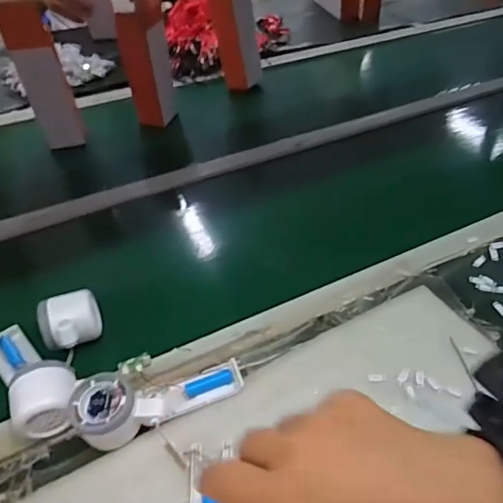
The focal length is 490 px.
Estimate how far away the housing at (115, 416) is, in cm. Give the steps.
Edges: (96, 449), (159, 398)
True size ≈ 7.9 cm
Size in pixels = √((159 − 96)² + (449 − 398)²) = 81 px
Distance = focal length × true size / size in pixels = 490 × 7.9 / 81 = 47.8 cm
